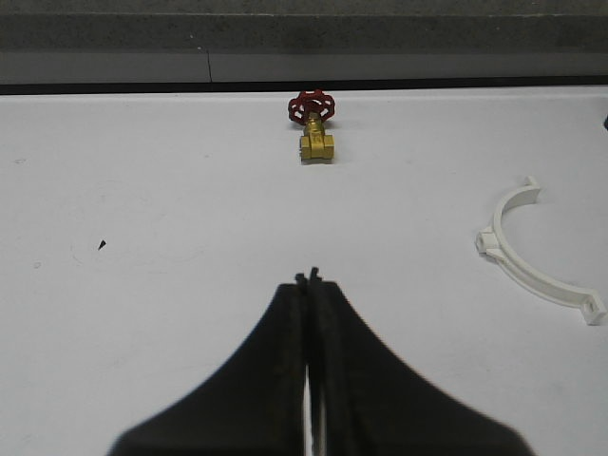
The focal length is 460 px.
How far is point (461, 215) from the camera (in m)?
0.443
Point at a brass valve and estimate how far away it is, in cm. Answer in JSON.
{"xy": [311, 108], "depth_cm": 50.4}
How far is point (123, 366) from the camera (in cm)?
33.2
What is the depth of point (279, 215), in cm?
43.6
